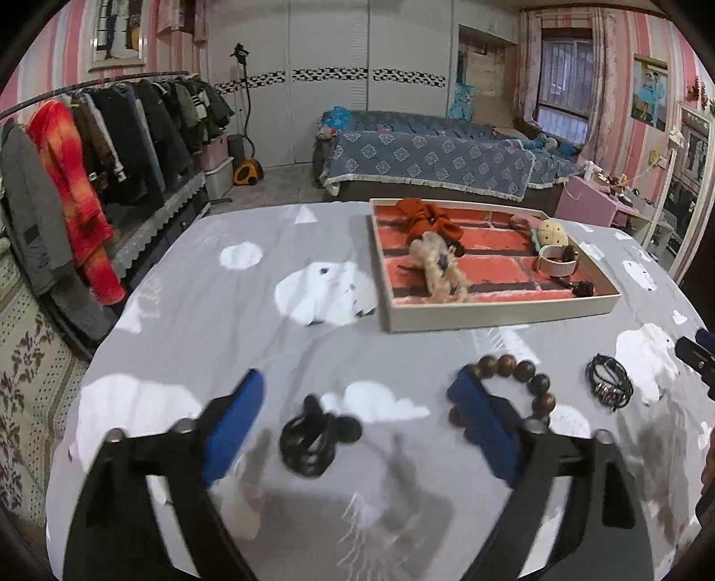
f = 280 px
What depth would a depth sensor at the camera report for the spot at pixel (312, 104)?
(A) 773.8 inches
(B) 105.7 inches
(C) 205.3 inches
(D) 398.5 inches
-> (B)
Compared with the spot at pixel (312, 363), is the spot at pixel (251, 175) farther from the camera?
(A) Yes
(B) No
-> (A)
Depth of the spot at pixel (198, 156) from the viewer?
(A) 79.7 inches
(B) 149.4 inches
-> (A)
